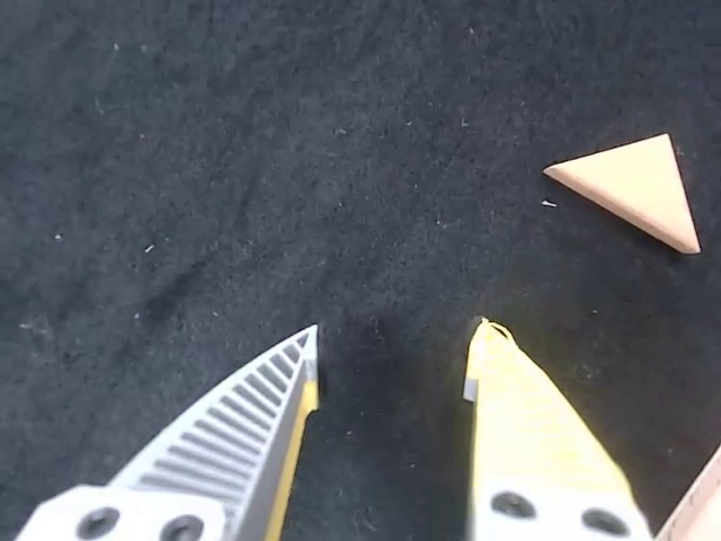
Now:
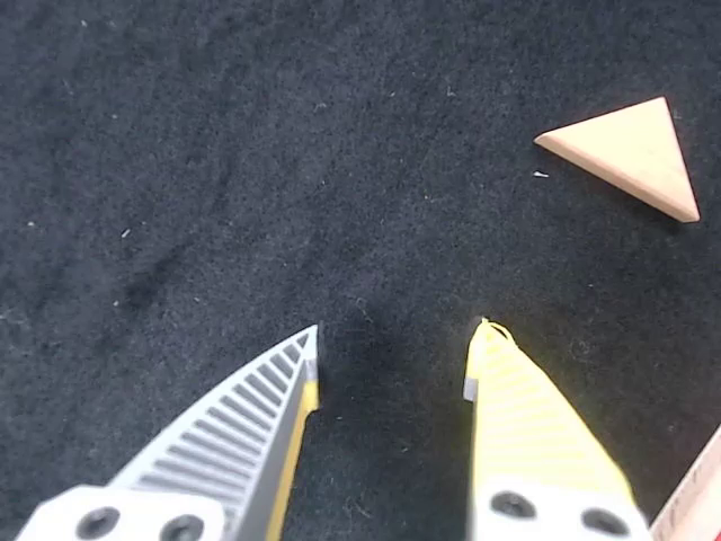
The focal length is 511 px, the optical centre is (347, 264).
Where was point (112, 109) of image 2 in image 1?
[140, 129]
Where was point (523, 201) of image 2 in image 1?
[531, 228]
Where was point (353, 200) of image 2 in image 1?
[368, 222]
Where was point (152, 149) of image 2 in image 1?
[178, 168]
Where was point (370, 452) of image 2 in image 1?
[378, 467]
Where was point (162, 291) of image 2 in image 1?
[182, 305]
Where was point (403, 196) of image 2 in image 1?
[417, 220]
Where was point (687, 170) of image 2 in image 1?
[689, 204]
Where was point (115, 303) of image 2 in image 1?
[136, 316]
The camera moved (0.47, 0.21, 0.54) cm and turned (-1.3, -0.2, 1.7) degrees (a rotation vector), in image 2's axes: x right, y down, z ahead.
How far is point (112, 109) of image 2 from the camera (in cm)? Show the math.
Same point in image 1: (140, 129)
Lens distortion: small
Corrected for the turn = (140, 129) rotated by (1.3, 0.2, -1.7) degrees = (137, 123)
Disparity in x = 137 − 112 = 25 px
Pixels from centre = 137 − 347 = -210 px
Depth = (focal length × move right − pixels from centre × move ahead) / disparity = (511 × 0.47 − (-210) × 0.54) / 25 = (240.17 − (-113.4)) / 25 = 353.57 / 25 = 14.1 cm
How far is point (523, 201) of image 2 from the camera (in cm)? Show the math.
Same point in image 1: (531, 228)
Lens distortion: small
Corrected for the turn = (531, 228) rotated by (1.3, 0.2, -1.7) degrees = (532, 211)
Disparity in y = 211 − 201 = 10 px
Pixels from centre = 211 − 264 = -53 px
Depth = (focal length × move down − pixels from centre × move ahead) / disparity = (511 × 0.21 − (-53) × 0.54) / 10 = (107.31 − (-28.62)) / 10 = 135.93 / 10 = 13.6 cm
